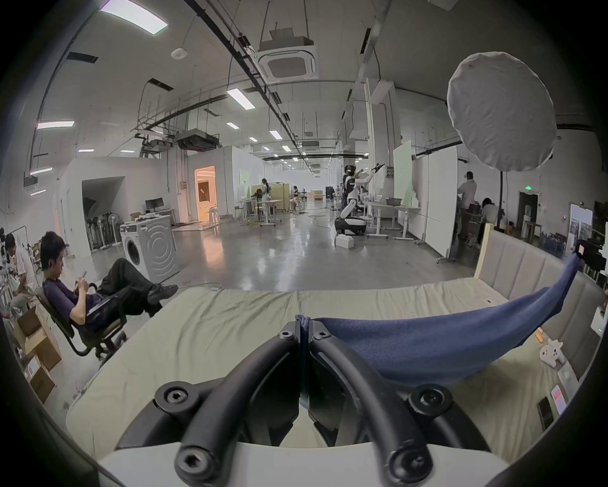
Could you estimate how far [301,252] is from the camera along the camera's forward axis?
308.2 cm

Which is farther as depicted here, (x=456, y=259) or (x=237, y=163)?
(x=237, y=163)

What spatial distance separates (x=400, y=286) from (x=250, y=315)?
1707mm

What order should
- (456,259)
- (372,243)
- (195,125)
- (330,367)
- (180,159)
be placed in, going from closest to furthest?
(330,367)
(456,259)
(372,243)
(195,125)
(180,159)

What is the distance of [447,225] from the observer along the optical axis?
2.239m

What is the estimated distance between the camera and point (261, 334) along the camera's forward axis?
2.131ft

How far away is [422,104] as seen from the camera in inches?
174.80

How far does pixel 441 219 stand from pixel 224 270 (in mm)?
3511

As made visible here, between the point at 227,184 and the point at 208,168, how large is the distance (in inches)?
45.98

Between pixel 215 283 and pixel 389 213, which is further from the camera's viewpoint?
pixel 389 213

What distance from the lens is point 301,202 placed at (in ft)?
22.528

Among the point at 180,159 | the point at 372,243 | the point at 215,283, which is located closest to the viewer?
the point at 215,283

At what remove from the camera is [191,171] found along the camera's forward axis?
6.105 meters

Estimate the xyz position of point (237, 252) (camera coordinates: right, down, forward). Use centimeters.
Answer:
(-124.4, 14.7, 321.0)

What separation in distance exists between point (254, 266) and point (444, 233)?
9.989 feet

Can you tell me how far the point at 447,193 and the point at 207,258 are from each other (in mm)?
4149

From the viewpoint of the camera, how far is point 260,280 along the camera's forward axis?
7.062 feet

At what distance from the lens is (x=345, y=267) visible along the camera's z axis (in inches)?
95.39

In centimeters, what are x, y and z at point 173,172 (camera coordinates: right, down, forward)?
(-507.7, -277.5, 547.4)

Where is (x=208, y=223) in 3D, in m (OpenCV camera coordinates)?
(-3.424, -0.741, 5.884)

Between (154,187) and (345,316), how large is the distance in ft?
25.683

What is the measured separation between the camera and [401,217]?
4.446m

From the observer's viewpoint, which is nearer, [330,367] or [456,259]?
[330,367]
